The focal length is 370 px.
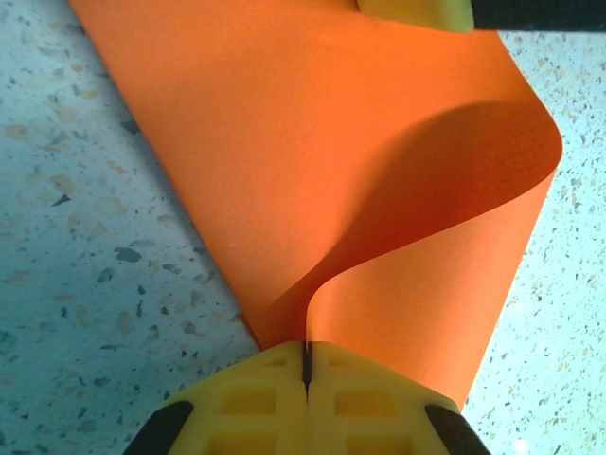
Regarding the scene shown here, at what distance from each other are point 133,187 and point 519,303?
0.13 meters

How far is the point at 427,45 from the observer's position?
0.10m

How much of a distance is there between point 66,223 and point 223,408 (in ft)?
0.15

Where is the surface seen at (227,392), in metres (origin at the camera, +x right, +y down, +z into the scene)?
(-0.014, 0.031, 0.068)

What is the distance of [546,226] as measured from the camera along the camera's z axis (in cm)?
13.2

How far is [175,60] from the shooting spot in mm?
71

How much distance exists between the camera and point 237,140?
7.8cm

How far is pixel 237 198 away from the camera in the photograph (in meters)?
0.08

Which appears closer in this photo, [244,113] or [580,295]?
[244,113]

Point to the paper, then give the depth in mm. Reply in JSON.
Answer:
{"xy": [331, 172], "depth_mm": 89}

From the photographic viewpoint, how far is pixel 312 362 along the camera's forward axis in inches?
3.04

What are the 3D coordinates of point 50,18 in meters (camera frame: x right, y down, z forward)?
(-0.046, -0.038, 0.067)

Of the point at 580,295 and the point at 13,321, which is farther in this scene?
the point at 580,295

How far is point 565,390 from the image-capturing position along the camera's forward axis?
0.494 ft

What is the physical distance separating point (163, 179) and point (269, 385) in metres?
0.05

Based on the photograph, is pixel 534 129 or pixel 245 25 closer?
pixel 245 25

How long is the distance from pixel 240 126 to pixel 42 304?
0.05m

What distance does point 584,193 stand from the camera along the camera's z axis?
0.453 feet
